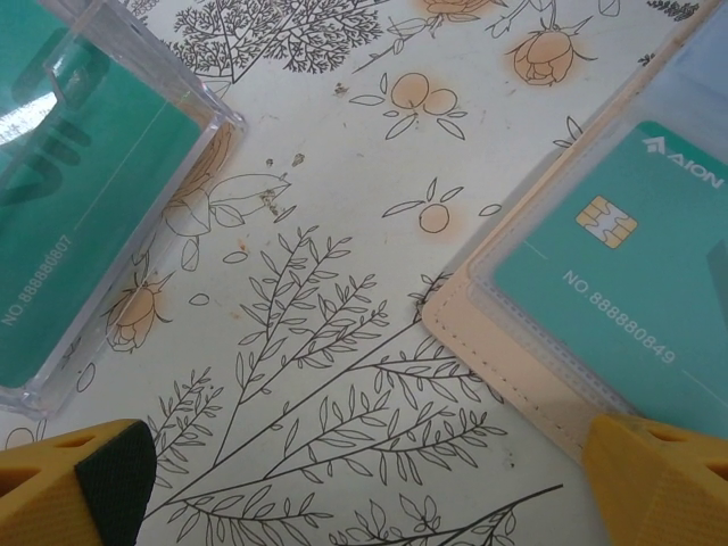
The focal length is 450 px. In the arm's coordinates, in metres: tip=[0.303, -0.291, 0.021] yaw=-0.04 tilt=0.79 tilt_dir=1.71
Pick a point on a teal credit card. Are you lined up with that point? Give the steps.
Teal credit card: pixel (620, 275)
Spot straight below the gripper: (380, 437)
Error right in the image ≈ 0.057 m
Error up in the image ≈ 0.033 m
Image right, in the arm's axes = (cos(yaw), sin(yaw)) = (cos(-0.04), sin(-0.04)) = (0.999, -0.040)
Image up, in the arm's axes = (-sin(yaw), cos(yaw)) = (0.040, 0.999)
Move = error right × image right + error up × image up = 0.057 × (0.999, -0.040) + 0.033 × (0.040, 0.999) = (0.058, 0.031) m
Goal = tip + move = (0.303, -0.291) + (0.058, 0.031) = (0.361, -0.260) m
Distance to move = √(0.058² + 0.031²) = 0.066 m
Lined up (within 0.02 m)? 0.066 ≥ 0.02, so no
